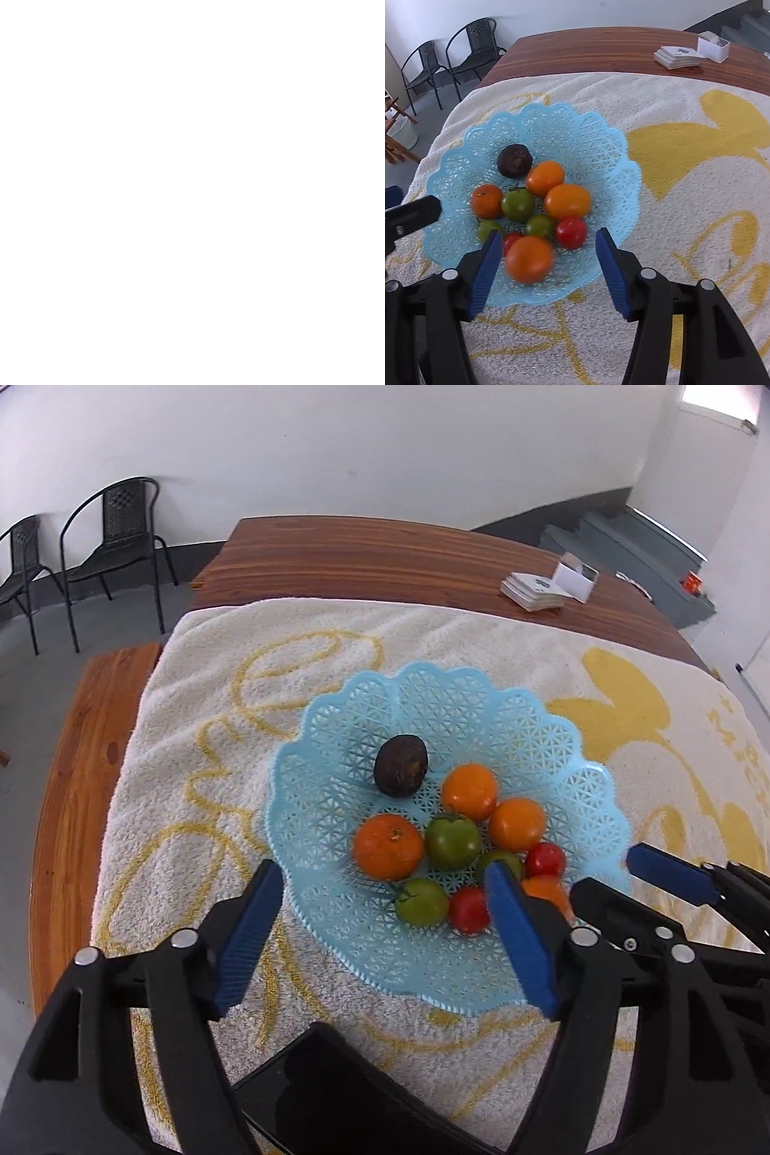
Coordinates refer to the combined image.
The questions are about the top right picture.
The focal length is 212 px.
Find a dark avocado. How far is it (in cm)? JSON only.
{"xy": [514, 161], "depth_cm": 23.5}
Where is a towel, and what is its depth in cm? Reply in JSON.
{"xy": [705, 227], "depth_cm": 16.7}
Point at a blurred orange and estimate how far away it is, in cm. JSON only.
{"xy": [529, 258], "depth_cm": 14.8}
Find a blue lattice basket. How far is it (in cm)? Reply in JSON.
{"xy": [585, 138], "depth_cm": 22.4}
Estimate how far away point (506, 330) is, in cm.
15.7
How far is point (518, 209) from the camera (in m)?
0.20
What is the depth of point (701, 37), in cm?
32.9
